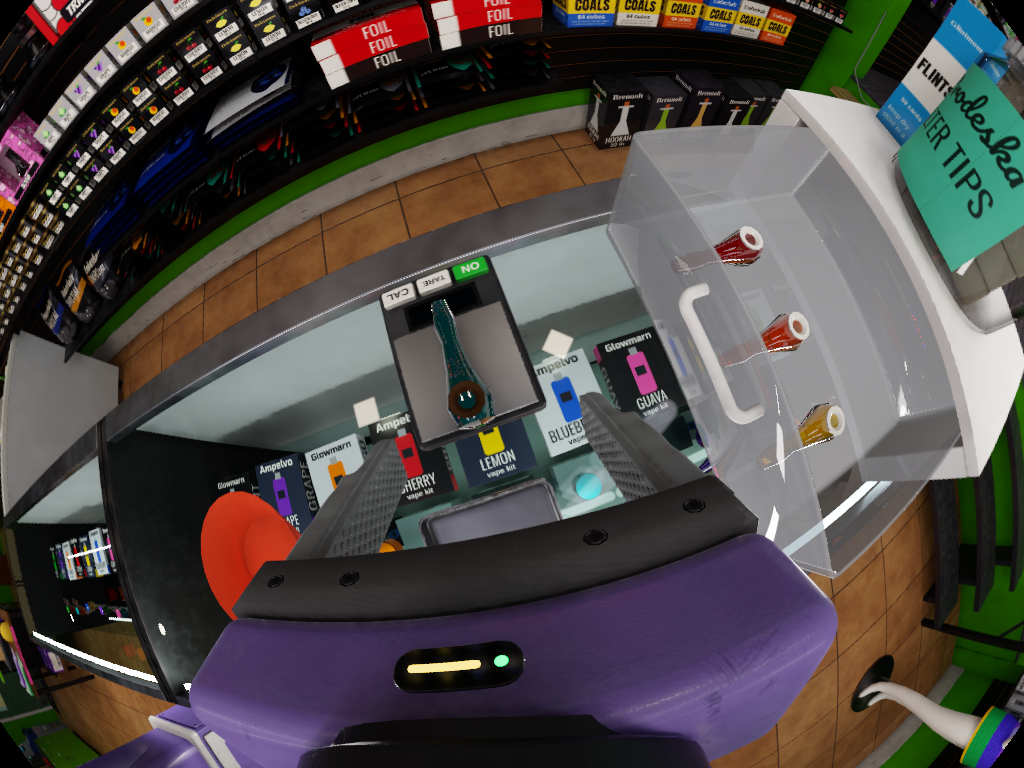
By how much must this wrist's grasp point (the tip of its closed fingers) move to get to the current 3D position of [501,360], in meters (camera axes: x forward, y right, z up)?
(0.106, 0.003, 0.046)

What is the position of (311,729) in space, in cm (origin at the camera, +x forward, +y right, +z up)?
(3.0, -2.8, -4.8)

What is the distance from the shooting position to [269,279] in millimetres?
1464

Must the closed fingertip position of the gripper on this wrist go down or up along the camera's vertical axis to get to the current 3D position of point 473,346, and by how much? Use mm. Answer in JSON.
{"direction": "up", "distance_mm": 58}

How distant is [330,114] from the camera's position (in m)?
0.85

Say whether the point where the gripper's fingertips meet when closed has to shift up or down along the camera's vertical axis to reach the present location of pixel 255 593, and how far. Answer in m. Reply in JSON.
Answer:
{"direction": "down", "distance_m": 0.019}

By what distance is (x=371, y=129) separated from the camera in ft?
3.15

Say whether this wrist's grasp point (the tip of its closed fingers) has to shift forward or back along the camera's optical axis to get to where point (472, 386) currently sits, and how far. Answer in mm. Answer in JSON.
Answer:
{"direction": "forward", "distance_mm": 64}

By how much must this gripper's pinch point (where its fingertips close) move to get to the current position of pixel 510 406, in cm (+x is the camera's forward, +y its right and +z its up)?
(9.8, 1.0, 1.0)

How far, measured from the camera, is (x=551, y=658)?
0.130 feet

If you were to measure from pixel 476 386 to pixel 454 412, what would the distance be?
0.02 meters

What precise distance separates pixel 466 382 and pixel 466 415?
2.2cm

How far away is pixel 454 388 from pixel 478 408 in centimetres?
2.2

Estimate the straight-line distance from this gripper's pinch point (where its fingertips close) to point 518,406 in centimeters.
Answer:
9.9

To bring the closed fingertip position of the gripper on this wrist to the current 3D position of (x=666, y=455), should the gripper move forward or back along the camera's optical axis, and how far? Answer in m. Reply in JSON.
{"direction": "back", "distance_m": 0.079}

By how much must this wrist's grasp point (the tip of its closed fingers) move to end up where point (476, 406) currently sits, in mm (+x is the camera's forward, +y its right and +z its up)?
(62, -13, 13)

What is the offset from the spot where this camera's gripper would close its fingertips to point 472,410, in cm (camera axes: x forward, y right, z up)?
(6.1, -1.5, 1.0)

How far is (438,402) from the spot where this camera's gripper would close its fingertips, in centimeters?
11.2

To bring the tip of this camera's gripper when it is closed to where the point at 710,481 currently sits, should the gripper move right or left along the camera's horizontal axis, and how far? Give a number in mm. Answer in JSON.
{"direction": "right", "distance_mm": 53}

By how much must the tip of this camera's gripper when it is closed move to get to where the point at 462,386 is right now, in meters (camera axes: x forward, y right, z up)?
(0.065, -0.022, 0.026)
